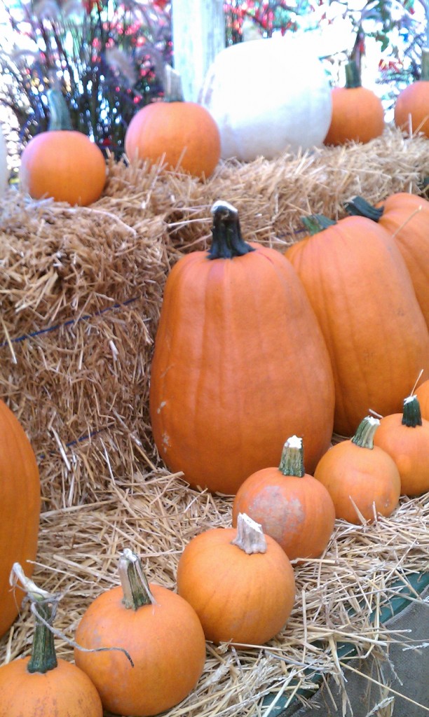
How wide is the white pumpkin at (269, 96) from the gripper's point of view?
Answer: I'd say 0.26 m.
Edge to edge, how wide is the dark green pumpkin stem at (133, 581)?
Answer: Close to 0.03 m.
The dark green pumpkin stem at (133, 581) — real length?
Answer: around 0.07 m
the tall orange pumpkin at (236, 363) how wide
Answer: 0.29 m or so.
More than 0.1 m wide: is that true of the small orange pumpkin at (237, 582)?
Answer: Yep
How long is the tall orange pumpkin at (236, 363) in actual size?
Answer: I'd say 0.46 m.
What distance is there between the tall orange pumpkin at (236, 363) and the white pumpkin at (269, 96)?
Answer: Just about 0.80 m.
Say how far the small orange pumpkin at (237, 582) is from the dark green pumpkin stem at (133, 581).
Answer: Roughly 0.16 m.
